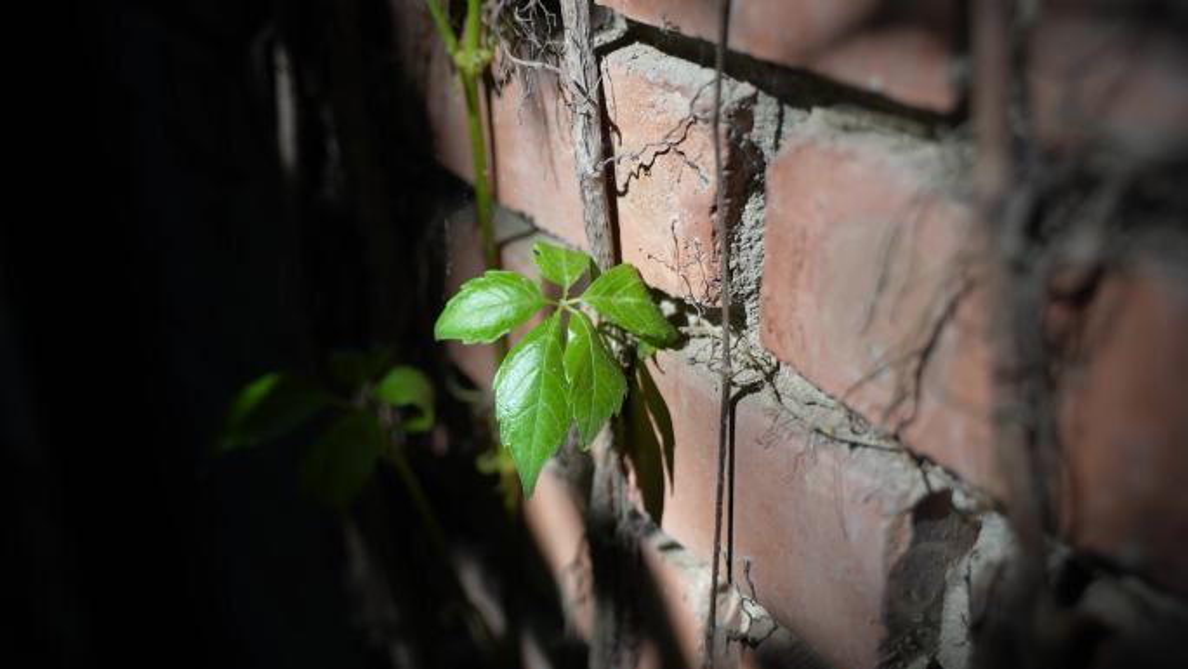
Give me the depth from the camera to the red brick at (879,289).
37cm.
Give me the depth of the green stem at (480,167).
53cm.
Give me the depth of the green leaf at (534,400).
44cm.
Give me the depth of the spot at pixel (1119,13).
31cm.
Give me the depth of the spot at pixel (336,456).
58cm.
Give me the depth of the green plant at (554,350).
44cm.
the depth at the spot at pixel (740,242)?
42cm.
